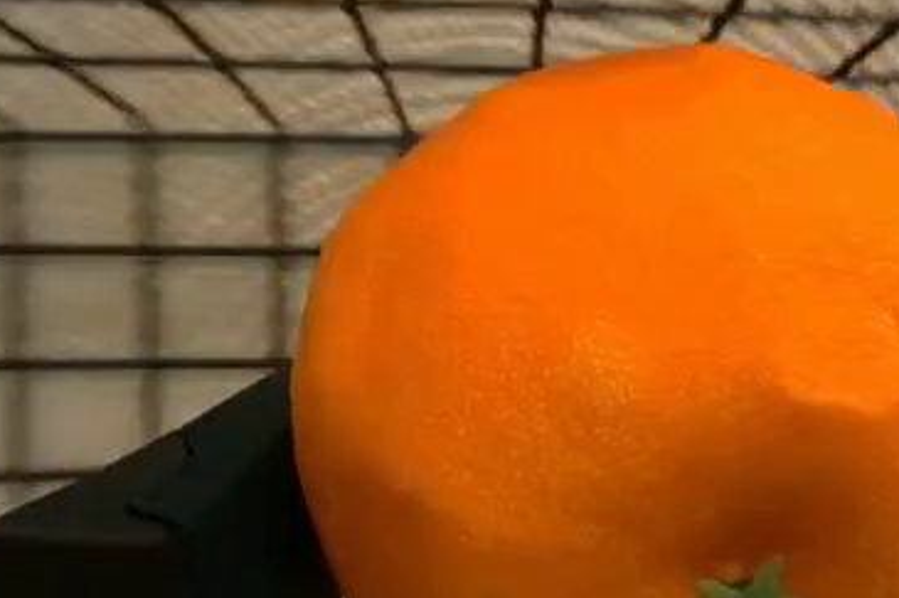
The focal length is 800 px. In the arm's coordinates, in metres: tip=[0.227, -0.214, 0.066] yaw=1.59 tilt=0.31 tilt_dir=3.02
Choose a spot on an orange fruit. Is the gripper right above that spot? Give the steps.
Orange fruit: at (668, 377)
Where the gripper would land: (649, 355)
Offset right in the picture ≈ -0.005 m (measured parallel to the ground, though from here the point appears right of the landing spot)
Offset up in the picture ≈ 0.009 m (measured parallel to the ground, though from here the point appears below the landing spot)
Picture right, in the arm's axes = (cos(yaw), sin(yaw)) = (cos(1.59), sin(1.59)) = (-0.019, 1.000)
Picture up, in the arm's axes = (-sin(yaw), cos(yaw)) = (-1.000, -0.019)
Move = offset right × picture right + offset up × picture up = -0.005 × (-0.019, 1.000) + 0.009 × (-1.000, -0.019) = (-0.009, -0.005) m
Goal = tip + move = (0.227, -0.214) + (-0.009, -0.005) = (0.218, -0.219) m
Distance to move = √((-0.009)² + (-0.005)²) = 0.010 m
Lined up (within 0.02 m)? 0.010 < 0.02, so yes
